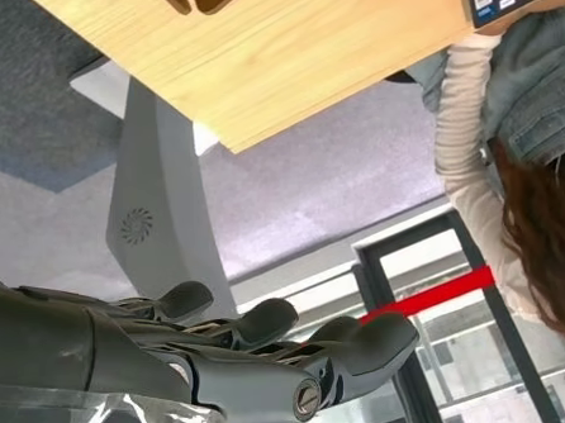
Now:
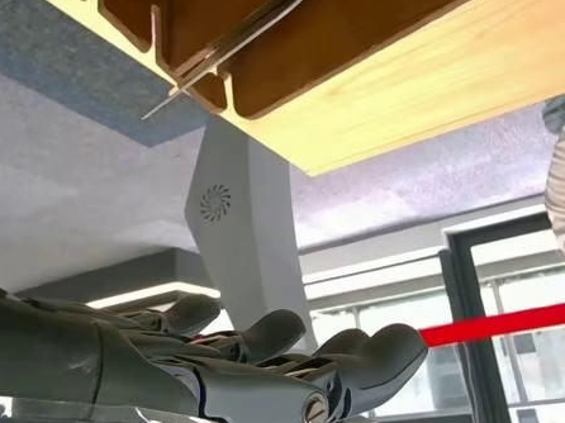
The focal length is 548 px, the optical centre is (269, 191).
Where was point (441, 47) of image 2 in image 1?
[333, 12]
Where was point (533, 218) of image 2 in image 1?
[431, 222]
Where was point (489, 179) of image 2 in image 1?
[387, 189]
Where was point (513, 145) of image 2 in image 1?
[403, 154]
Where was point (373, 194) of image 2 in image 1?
[283, 217]
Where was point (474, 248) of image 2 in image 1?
[383, 259]
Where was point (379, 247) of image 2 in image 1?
[295, 271]
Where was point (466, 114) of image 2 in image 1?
[360, 78]
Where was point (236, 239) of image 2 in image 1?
[162, 257]
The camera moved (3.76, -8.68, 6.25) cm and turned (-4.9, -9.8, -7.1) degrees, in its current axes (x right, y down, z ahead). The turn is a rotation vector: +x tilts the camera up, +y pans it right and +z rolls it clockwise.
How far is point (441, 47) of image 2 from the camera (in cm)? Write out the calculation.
In image 1: (333, 12)
Lens distortion: small
Without the rotation = (333, 12) rotated by (4.9, 9.8, 7.1) degrees = (461, -34)
Disparity in y = -34 − 47 = -81 px
Pixels from centre = -34 − 191 = -225 px
Depth = (focal length × move down − pixels from centre × move ahead) / disparity = (548 × (-8.68) − (-225) × 6.25) / (-81) = (-4756.64 − (-1406.25)) / (-81) = -3350.39 / (-81) = 41.4 cm
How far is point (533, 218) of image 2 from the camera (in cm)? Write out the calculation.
In image 1: (431, 222)
Lens distortion: small
Without the rotation = (431, 222) rotated by (4.9, 9.8, 7.1) degrees = (536, 203)
Disparity in y = 203 − 218 = -15 px
Pixels from centre = 203 − 191 = 12 px
Depth = (focal length × move down − pixels from centre × move ahead) / disparity = (548 × (-8.68) − 12 × 6.25) / (-15) = (-4756.64 − 75) / (-15) = -4831.64 / (-15) = 322.1 cm
